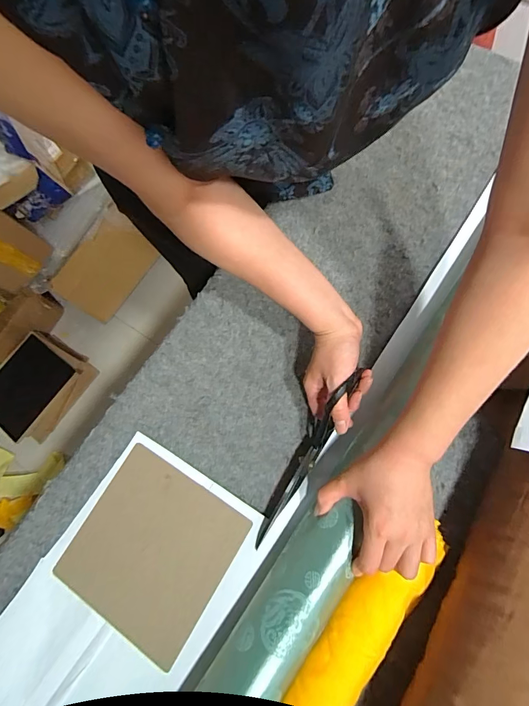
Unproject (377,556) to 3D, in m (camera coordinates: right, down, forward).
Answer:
(0.108, 0.195, 0.368)

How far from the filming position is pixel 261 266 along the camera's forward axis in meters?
0.413

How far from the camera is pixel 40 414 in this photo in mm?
1245

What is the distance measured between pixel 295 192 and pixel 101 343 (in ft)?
4.029

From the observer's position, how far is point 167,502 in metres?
0.502

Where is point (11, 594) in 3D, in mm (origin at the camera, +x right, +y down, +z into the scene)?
(-323, 307, 490)

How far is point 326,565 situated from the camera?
39.9 cm

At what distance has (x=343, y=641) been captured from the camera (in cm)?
38.7

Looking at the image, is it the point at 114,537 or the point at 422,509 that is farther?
the point at 114,537

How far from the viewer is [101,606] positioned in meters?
0.476

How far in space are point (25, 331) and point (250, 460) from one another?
1.158 metres

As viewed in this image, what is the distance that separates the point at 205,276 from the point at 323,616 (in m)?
0.688

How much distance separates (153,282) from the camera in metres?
1.407

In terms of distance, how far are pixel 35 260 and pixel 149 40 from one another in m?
1.233

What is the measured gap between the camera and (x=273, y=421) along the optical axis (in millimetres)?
515

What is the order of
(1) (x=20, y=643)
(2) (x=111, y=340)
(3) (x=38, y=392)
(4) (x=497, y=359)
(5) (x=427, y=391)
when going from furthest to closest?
(2) (x=111, y=340), (3) (x=38, y=392), (1) (x=20, y=643), (5) (x=427, y=391), (4) (x=497, y=359)

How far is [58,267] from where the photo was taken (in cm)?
128.8

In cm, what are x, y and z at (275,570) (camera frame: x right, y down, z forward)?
(1.2, 24.1, 42.7)

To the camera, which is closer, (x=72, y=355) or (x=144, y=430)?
(x=144, y=430)

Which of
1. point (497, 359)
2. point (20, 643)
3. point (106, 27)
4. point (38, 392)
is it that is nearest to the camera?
point (106, 27)

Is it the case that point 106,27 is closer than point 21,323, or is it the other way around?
point 106,27

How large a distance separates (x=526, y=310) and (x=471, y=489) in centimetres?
24.6

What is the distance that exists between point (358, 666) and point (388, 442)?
0.221 meters
